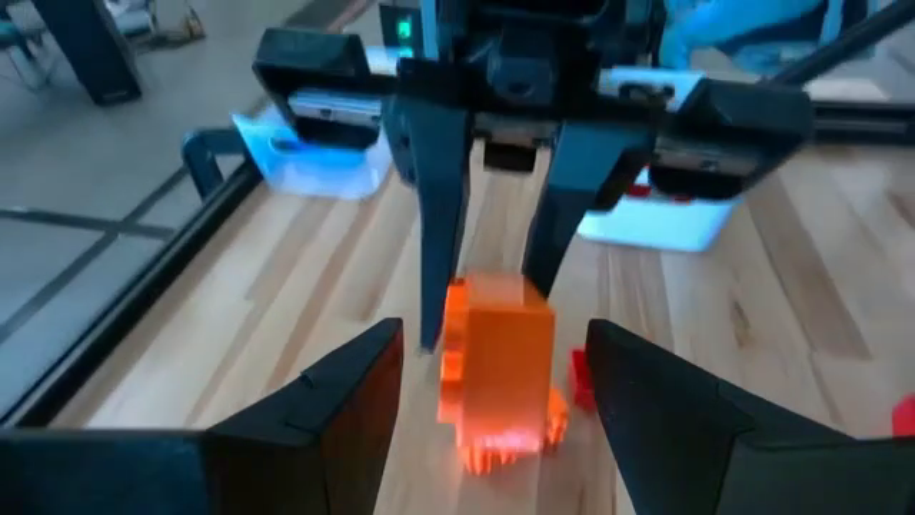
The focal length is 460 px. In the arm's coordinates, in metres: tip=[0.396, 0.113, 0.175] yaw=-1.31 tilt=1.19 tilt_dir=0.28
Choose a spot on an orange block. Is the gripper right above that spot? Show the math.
Orange block: at (501, 406)
Where the gripper would land: (503, 342)
Error right in the picture: about -0.002 m
Error up in the picture: about -0.015 m
Picture right, in the arm's axes = (cos(yaw), sin(yaw)) = (cos(-1.31), sin(-1.31)) = (0.258, -0.966)
Picture up, in the arm's axes = (-sin(yaw), cos(yaw)) = (0.966, 0.258)
Move = error right * picture right + error up * picture up = -0.002 * (0.258, -0.966) + (-0.015) * (0.966, 0.258) = (-0.015, -0.002) m
New position = tip + move = (0.396, 0.113) + (-0.015, -0.002) = (0.381, 0.111) m
Distance to move = sqrt((-0.015)^2 + (-0.002)^2) = 0.015 m
Lined up (within 0.02 m)? 0.015 < 0.02, so yes
